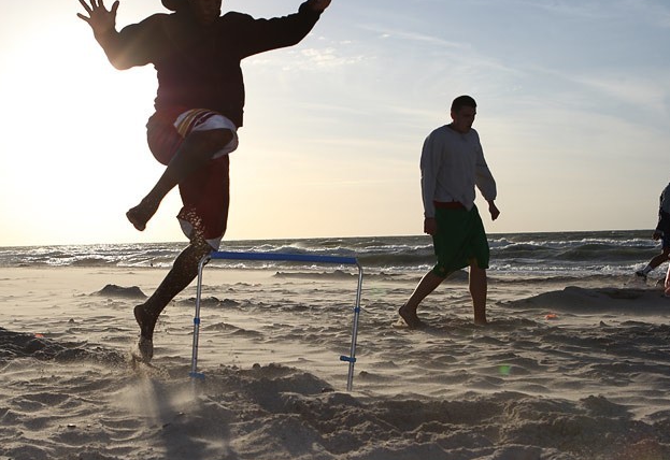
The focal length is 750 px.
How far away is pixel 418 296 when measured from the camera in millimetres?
5774

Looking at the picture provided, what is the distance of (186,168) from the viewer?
3.22 meters

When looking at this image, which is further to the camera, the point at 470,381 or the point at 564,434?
the point at 470,381

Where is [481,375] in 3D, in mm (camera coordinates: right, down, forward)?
(715, 712, 3665)

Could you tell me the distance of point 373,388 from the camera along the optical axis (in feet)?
11.2

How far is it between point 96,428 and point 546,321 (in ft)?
14.4

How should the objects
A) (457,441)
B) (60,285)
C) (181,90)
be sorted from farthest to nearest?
(60,285) → (181,90) → (457,441)

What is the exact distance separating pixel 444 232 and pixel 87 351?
2.76 m

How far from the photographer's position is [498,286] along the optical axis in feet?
37.4

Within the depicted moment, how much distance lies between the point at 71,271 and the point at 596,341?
14.5 metres

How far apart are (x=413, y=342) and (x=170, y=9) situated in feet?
8.59

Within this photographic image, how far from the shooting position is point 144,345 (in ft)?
12.2

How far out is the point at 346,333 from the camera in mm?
5335

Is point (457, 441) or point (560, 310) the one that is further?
point (560, 310)

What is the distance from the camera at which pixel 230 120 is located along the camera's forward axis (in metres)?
3.42

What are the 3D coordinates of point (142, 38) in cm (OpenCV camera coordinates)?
(-90, -89, 346)

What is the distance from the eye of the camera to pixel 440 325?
5.83 meters

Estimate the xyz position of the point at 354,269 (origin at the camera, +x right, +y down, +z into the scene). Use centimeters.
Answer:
(45, 91, 1735)

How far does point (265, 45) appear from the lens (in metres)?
3.54

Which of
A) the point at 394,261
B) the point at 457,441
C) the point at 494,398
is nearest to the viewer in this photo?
the point at 457,441

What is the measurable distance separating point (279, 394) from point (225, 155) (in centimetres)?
116

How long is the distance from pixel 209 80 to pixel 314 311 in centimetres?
401

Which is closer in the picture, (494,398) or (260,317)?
(494,398)
